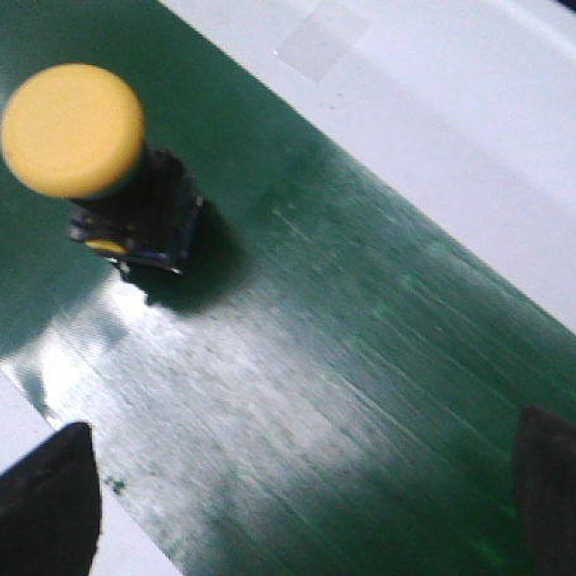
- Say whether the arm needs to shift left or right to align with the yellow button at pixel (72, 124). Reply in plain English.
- The lateral correction needed for the yellow button at pixel (72, 124) is to the left.
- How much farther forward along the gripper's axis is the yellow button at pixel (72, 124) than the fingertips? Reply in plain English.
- To be level with the yellow button at pixel (72, 124), the gripper must still advance 6.3 cm.
